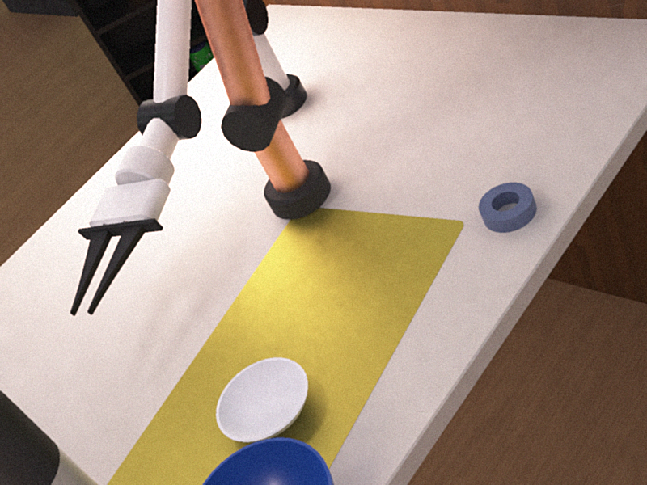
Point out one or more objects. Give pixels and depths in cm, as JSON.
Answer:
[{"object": "bowl", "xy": [262, 400], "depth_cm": 99.4}]

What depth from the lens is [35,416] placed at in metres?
1.134

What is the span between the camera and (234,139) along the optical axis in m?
1.132

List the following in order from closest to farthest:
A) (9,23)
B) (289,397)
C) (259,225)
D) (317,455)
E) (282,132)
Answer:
(317,455) < (289,397) < (282,132) < (259,225) < (9,23)

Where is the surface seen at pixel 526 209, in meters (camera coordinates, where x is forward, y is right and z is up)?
(1.019, 0.224, 0.036)

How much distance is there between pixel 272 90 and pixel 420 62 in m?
0.314

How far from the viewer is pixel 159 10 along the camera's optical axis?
118.5 cm

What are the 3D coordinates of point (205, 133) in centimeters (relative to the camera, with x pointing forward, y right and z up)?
(145.9, -18.8, 17.2)

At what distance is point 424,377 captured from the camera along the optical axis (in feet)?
3.062

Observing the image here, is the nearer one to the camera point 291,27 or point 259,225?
point 259,225

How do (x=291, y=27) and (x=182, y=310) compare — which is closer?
(x=182, y=310)

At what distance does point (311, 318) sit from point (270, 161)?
221 millimetres

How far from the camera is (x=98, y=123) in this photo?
3074 mm

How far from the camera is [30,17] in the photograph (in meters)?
4.087

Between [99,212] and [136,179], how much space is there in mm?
60

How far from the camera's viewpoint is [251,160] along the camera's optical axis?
1350 mm

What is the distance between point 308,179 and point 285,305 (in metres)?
0.190

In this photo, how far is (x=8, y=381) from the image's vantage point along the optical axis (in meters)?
1.207
